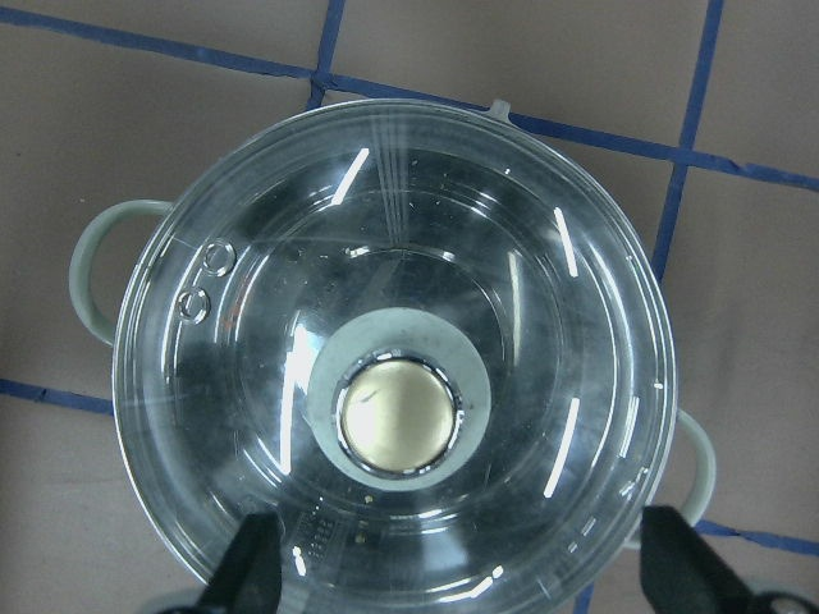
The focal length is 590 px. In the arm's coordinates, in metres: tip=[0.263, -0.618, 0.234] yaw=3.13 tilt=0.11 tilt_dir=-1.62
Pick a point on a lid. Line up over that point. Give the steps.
Lid: pixel (393, 335)
Where the gripper would land: (446, 473)
Error right in the picture ≈ -0.018 m
Error up in the picture ≈ 0.050 m
Picture right, in the arm's axes = (cos(yaw), sin(yaw)) = (cos(3.13), sin(3.13)) = (-1.000, 0.012)
Picture up, in the arm's axes = (-sin(yaw), cos(yaw)) = (-0.012, -1.000)
Move = error right × picture right + error up × picture up = -0.018 × (-1.000, 0.012) + 0.050 × (-0.012, -1.000) = (0.017, -0.050) m
Goal = tip + move = (0.263, -0.618) + (0.017, -0.050) = (0.280, -0.668) m
Length of the move = √(0.017² + (-0.050)²) = 0.053 m
Lined up already (within 0.02 m)? 0.053 ≥ 0.02, so no
